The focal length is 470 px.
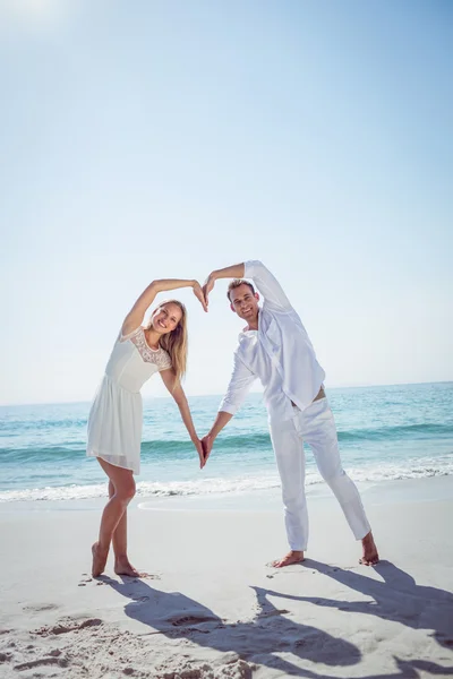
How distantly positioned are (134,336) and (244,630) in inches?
82.1

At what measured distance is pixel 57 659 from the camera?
2.17 meters

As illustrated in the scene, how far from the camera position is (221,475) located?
10172 mm

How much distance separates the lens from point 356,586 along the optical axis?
9.98ft

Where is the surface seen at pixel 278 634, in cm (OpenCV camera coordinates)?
(26, 148, 236)

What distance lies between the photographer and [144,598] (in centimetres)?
303

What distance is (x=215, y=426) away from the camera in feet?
13.2

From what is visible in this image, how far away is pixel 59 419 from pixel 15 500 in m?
24.9

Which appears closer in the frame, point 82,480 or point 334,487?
point 334,487

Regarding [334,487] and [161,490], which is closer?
[334,487]

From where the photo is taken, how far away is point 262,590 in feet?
10.1

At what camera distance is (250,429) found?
19031 millimetres

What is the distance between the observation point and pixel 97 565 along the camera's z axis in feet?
11.3

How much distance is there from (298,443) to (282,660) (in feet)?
5.55

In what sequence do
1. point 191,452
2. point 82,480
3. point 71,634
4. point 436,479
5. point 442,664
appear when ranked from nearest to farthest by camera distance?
point 442,664, point 71,634, point 436,479, point 82,480, point 191,452

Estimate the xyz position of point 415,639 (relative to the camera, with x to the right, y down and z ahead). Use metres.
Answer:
(0.89, 1.42, 2.21)

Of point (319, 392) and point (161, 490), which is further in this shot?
point (161, 490)

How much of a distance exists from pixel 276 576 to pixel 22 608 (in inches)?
66.4

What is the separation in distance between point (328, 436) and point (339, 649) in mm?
1525

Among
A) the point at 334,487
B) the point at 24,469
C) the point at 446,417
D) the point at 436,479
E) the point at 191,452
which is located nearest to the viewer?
the point at 334,487

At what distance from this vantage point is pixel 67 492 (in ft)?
27.9

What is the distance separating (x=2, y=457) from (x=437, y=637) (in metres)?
15.5

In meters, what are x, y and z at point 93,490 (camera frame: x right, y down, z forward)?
(-2.45, 2.78, 8.62)
